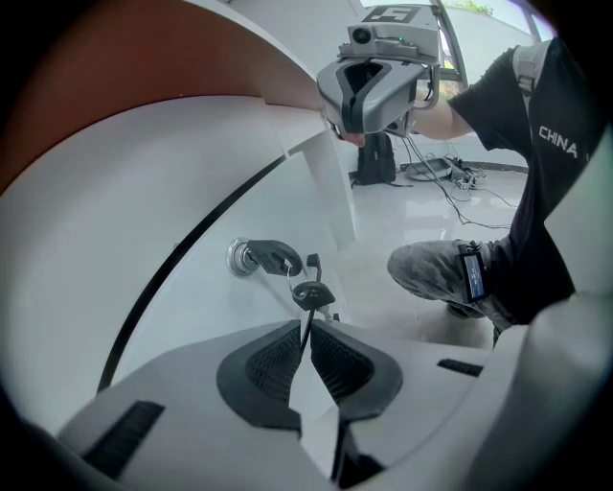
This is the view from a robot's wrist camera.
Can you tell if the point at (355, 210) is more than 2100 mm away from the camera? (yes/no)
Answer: no
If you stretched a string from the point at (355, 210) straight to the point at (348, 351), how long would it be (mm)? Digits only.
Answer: 1211
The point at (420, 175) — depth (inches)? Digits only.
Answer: 44.5
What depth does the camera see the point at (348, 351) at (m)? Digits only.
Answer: 0.062
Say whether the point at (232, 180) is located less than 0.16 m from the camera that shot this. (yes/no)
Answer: yes
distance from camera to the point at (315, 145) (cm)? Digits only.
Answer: 57.2
